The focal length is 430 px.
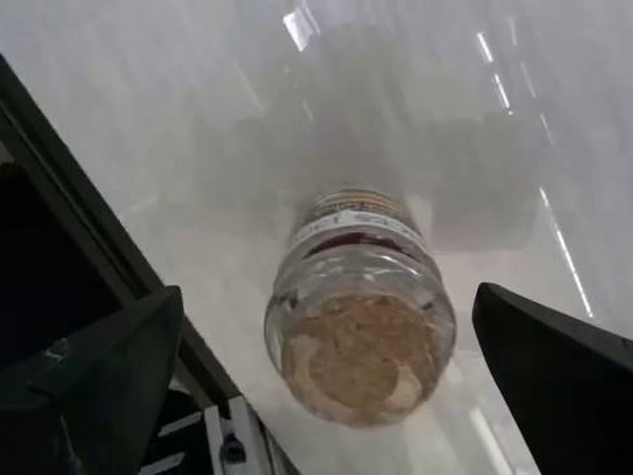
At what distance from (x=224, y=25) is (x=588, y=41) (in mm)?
97

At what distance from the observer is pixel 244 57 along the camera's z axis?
0.120 meters

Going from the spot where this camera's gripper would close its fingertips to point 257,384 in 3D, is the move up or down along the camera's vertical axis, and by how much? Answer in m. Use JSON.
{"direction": "down", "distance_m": 0.037}

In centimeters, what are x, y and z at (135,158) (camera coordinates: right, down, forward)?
(-5.7, -2.5, 13.3)

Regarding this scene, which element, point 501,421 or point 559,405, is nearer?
point 559,405

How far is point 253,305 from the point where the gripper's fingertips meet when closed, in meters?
0.046

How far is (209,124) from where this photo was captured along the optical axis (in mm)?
127

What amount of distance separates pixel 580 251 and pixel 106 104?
0.151 meters

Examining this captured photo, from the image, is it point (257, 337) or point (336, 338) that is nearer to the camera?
point (336, 338)

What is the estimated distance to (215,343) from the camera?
15.3 centimetres

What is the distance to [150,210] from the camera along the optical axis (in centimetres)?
13.8

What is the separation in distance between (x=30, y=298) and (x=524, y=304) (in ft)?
0.530

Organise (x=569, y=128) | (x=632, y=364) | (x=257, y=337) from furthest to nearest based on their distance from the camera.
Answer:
(x=257, y=337), (x=569, y=128), (x=632, y=364)

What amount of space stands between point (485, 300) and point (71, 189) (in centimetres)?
12.9

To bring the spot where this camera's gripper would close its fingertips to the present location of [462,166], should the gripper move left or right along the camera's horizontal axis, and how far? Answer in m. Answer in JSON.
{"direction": "right", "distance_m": 0.037}

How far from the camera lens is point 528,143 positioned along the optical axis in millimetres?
123

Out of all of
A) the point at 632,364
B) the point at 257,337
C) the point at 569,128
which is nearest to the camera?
the point at 632,364

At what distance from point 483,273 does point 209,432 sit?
114mm

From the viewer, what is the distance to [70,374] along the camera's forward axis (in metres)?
0.062

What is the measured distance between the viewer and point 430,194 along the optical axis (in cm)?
13.0

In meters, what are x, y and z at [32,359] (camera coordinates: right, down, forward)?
(-0.046, 0.020, 0.067)

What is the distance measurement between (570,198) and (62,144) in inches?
6.13

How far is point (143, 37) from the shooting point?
0.394 feet

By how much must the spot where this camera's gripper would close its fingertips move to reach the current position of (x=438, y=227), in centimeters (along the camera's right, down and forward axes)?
(3.2, -2.1, 2.4)

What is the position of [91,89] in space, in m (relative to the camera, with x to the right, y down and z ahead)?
(-0.068, -0.045, 0.126)

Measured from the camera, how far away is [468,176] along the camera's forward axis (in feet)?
0.418
